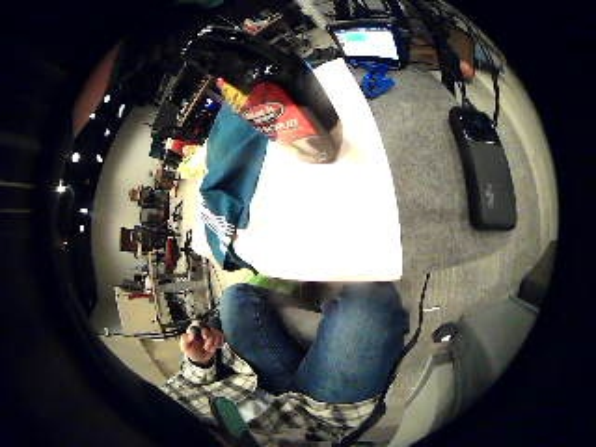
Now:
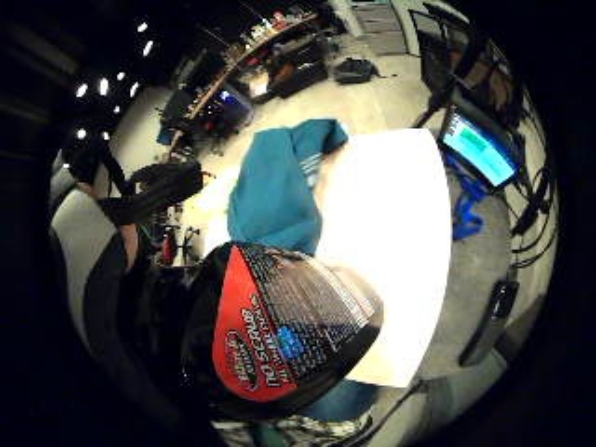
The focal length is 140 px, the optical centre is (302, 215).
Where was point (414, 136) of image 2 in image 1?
[331, 63]
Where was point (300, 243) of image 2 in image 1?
[251, 143]
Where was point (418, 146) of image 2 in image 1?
[333, 66]
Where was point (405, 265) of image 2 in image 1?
hidden
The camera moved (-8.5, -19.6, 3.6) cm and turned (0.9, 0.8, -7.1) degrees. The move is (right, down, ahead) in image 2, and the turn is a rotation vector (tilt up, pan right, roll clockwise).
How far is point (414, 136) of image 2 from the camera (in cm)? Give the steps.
In image 1: (331, 63)
Lens distortion: too large to triangulate
Estimated depth ≈ 17.5 cm
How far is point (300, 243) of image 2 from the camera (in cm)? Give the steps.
In image 1: (251, 143)
Lens distortion: too large to triangulate
Estimated depth ≈ 21.6 cm
